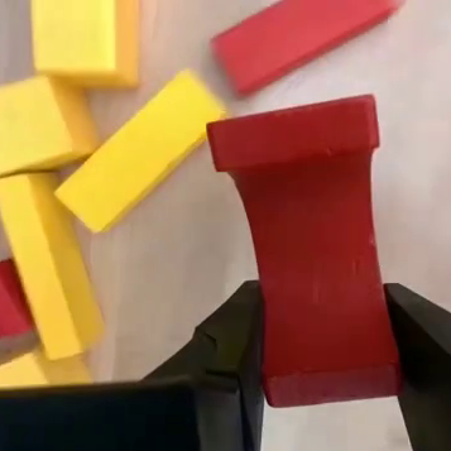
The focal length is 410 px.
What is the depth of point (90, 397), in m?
0.035
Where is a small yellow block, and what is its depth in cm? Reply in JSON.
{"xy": [18, 128], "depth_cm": 14.9}
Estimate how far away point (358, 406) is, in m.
0.204
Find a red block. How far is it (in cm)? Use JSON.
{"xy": [293, 152], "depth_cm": 7.5}
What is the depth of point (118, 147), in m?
0.164
